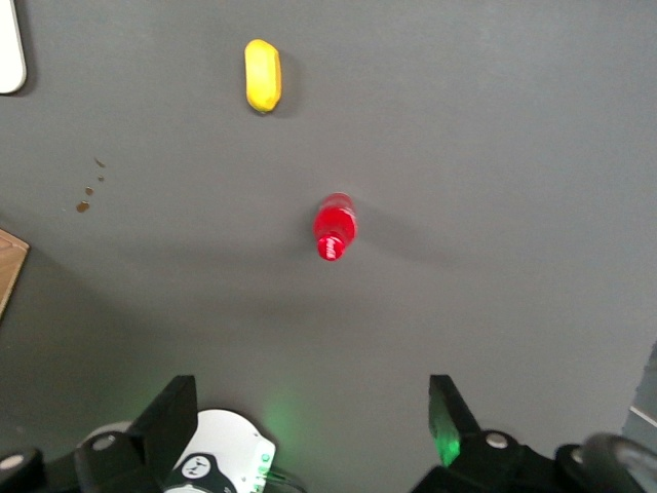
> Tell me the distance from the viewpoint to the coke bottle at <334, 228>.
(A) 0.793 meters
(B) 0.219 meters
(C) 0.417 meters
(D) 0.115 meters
(C)
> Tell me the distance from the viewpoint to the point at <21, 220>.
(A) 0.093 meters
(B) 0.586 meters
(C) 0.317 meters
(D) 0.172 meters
(B)
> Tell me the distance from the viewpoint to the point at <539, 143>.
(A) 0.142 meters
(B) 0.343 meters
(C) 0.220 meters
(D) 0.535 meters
(D)
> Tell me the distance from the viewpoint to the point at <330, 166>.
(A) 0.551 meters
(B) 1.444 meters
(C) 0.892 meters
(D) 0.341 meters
(A)
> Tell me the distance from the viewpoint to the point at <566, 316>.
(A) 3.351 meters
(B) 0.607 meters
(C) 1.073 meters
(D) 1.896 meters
(B)
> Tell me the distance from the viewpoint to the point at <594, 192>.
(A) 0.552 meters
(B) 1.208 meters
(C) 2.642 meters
(A)
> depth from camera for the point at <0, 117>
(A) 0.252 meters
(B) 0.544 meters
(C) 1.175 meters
(B)
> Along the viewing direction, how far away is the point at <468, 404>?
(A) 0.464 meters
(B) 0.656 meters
(B)
